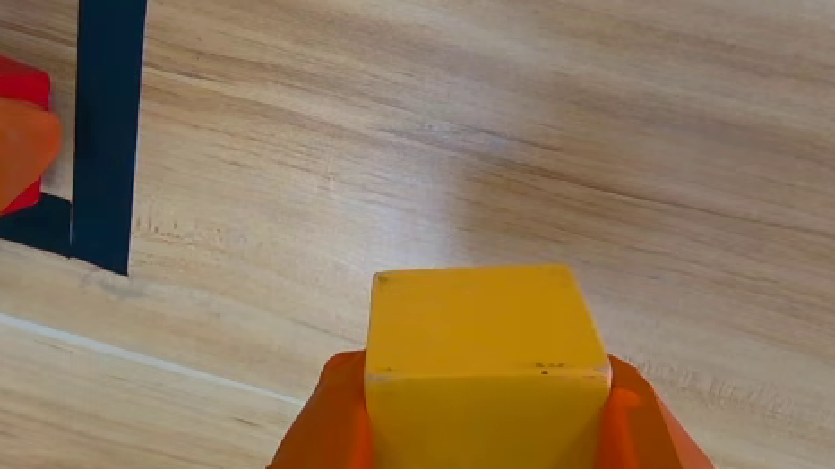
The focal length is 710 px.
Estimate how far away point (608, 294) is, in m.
0.213
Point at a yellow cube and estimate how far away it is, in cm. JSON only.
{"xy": [488, 364], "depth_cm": 12.1}
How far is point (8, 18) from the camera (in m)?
0.203
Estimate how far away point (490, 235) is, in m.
0.210
